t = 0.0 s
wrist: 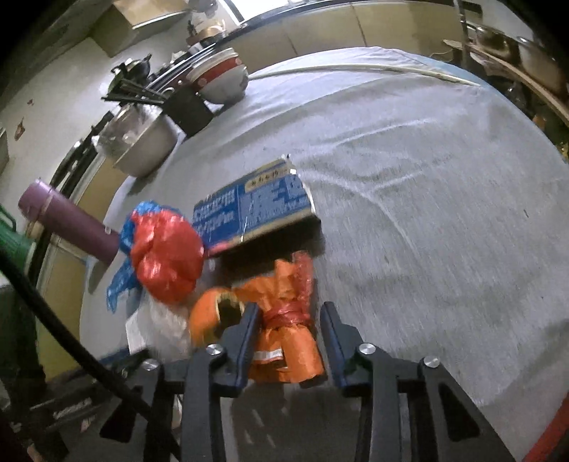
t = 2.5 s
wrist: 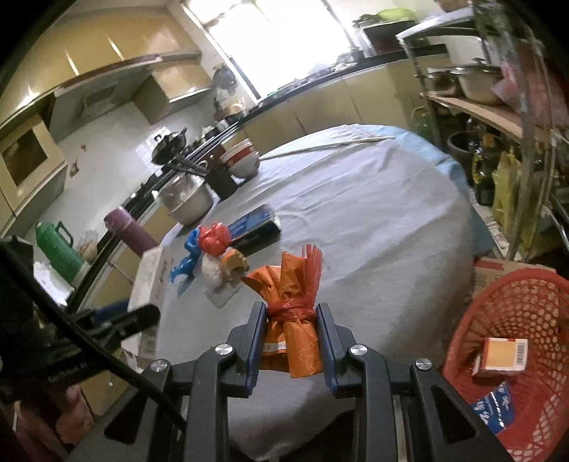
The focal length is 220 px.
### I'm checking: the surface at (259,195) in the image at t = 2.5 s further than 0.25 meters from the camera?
Yes

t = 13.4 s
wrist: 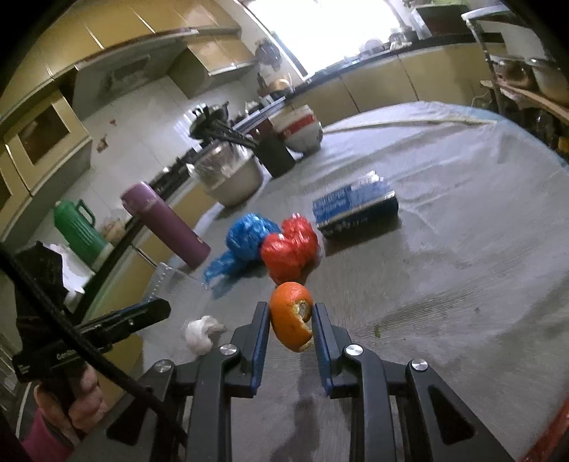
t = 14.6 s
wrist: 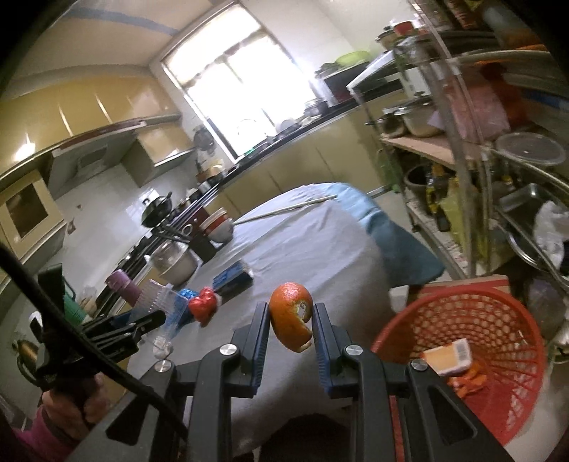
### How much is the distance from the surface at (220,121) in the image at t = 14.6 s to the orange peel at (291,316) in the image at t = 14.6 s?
My estimate is 2.475 meters.

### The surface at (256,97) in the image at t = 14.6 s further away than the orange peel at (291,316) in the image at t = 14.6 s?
Yes

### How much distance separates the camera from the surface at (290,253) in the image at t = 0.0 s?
Close to 0.155 meters.

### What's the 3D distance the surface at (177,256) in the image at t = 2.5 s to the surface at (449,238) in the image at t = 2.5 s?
I'd say 0.598 meters.

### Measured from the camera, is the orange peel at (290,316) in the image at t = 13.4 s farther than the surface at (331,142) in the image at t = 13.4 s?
No

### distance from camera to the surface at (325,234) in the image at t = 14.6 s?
Roughly 0.433 meters from the viewpoint.

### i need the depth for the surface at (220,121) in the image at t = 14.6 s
That's 1.990 meters.

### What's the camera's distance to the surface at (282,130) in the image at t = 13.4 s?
The surface at (282,130) in the image at t = 13.4 s sits about 0.477 meters away.

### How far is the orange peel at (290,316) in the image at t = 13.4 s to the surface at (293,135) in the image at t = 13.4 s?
Just about 0.480 meters.

